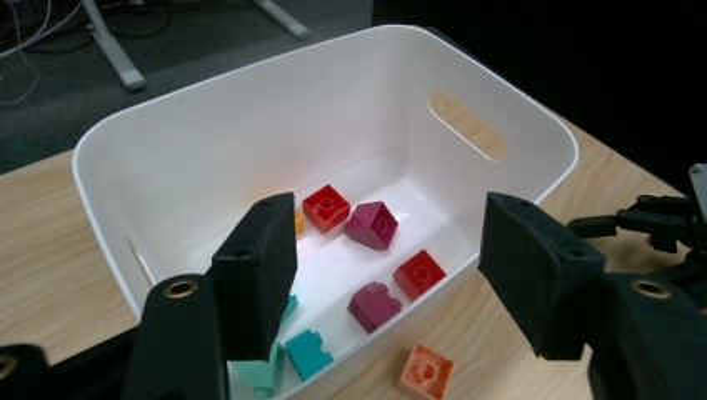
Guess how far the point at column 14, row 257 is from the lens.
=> 295 millimeters.
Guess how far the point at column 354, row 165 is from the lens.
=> 377 millimeters.
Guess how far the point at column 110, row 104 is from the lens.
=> 1285 millimeters.
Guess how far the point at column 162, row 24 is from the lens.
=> 1626 millimeters.
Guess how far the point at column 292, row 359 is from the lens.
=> 250 millimeters.
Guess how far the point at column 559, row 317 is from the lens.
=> 69 millimeters.
